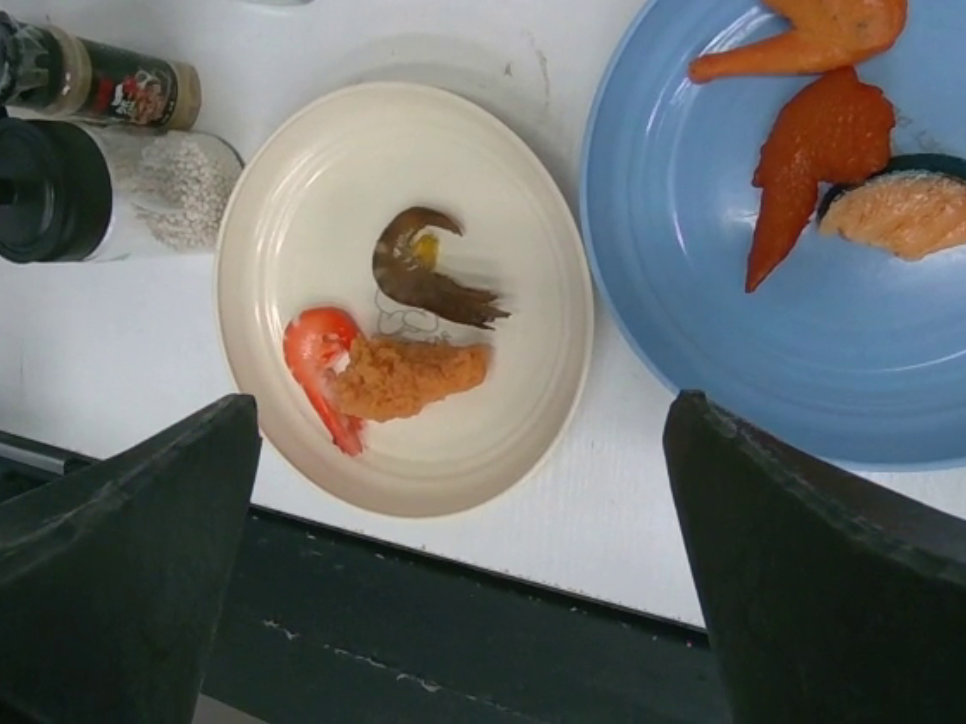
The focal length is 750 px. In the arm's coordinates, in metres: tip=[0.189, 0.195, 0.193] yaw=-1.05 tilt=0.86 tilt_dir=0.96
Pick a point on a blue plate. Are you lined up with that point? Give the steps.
Blue plate: at (932, 362)
Going straight down, the gripper lands at: (650, 314)
Offset right in the picture: about 0.097 m
Offset up in the picture: about -0.014 m
Picture right, in the arm's axes = (cos(yaw), sin(yaw)) = (cos(-1.05), sin(-1.05)) = (0.498, -0.867)
Picture up, in the arm's axes = (-sin(yaw), cos(yaw)) = (0.867, 0.498)
Move = offset right * picture right + offset up * picture up = 0.097 * (0.498, -0.867) + (-0.014) * (0.867, 0.498) = (0.036, -0.091) m
Goal = tip + move = (0.189, 0.195) + (0.036, -0.091) = (0.225, 0.104) m
Distance to move = sqrt(0.036^2 + (-0.091)^2) = 0.098 m
Lined up (within 0.02 m)? 0.098 >= 0.02, so no
